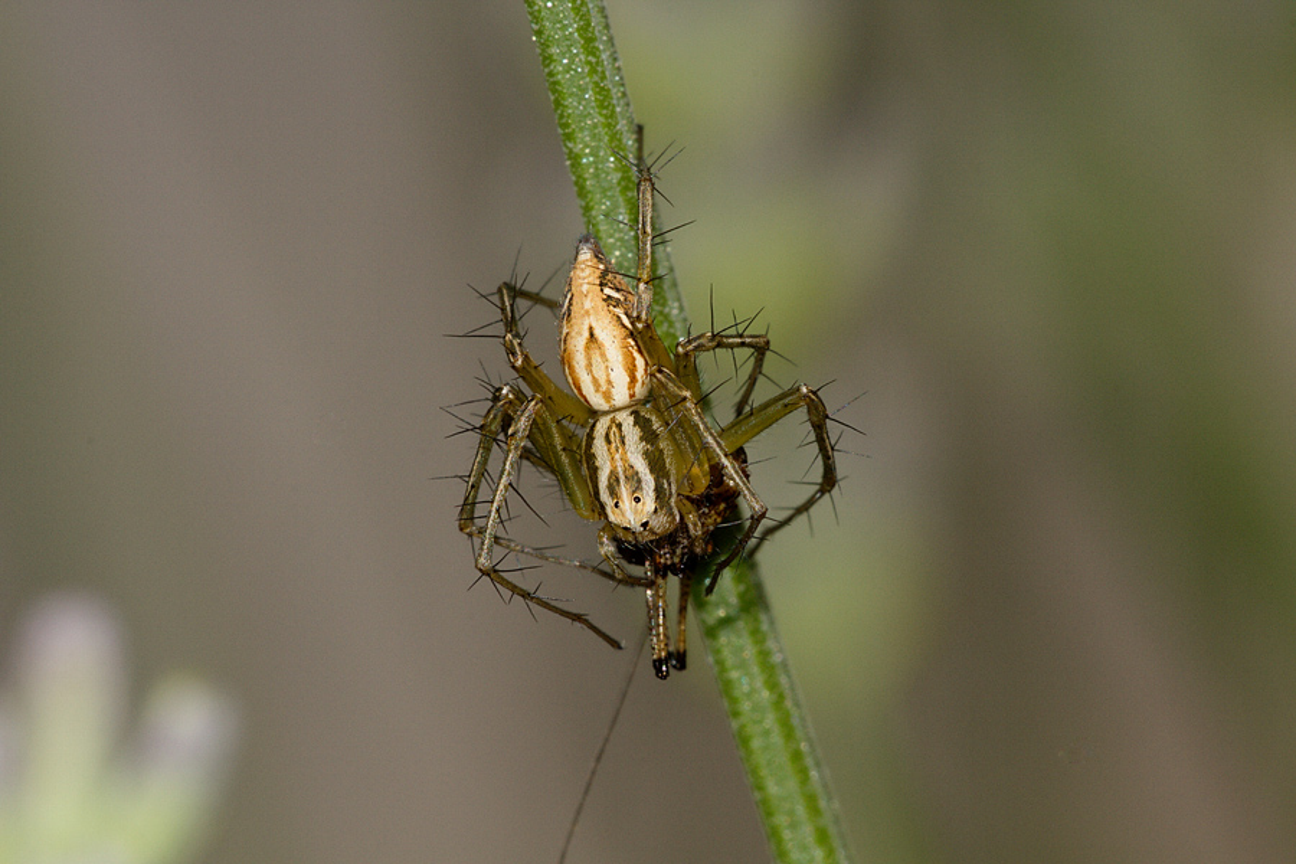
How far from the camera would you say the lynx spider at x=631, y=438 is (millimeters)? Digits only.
40
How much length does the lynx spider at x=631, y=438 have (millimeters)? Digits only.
12
